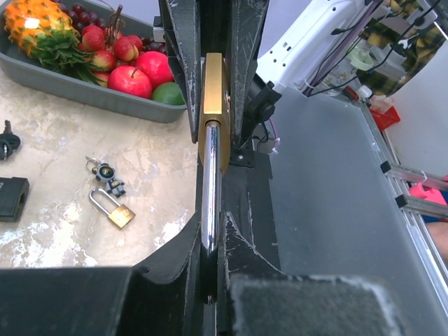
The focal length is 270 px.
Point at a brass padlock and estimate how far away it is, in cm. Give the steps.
Pixel: (122, 215)
Edge pixels: (89, 192), (129, 221)
Span in the image = sqrt((129 - 89)^2 + (221 - 192)^2) = 49 px
Actual span: about 7.6 cm
Distance from the camera = focal length * actual span / span in the image = 270 * 7.6 / 49 = 41.9 cm
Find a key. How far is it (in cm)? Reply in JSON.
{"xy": [7, 136], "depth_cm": 38.6}
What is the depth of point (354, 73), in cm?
86.7
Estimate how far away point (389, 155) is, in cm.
84.9
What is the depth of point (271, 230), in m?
0.496
